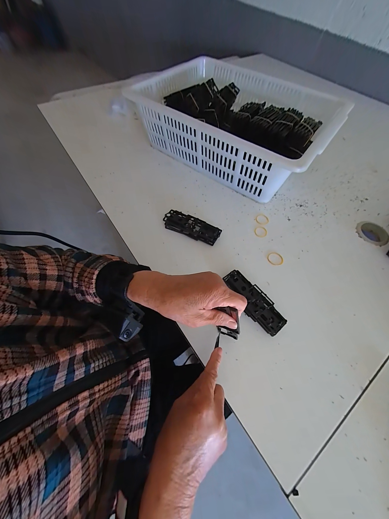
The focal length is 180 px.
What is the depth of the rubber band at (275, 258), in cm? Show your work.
Opposite edges: (267, 259), (283, 259)
Real size: about 3.5 cm
Apparent size = 283 - 267 = 16 px
Depth = focal length * real size / apparent size = 180 * 3.5 / 16 = 39.4 cm
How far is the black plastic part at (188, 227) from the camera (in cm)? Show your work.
Opposite edges: (164, 216), (218, 237)
Real size: about 13.3 cm
Apparent size = sqrt((218 - 164)^2 + (237 - 216)^2) = 58 px
Depth = focal length * real size / apparent size = 180 * 13.3 / 58 = 41.3 cm
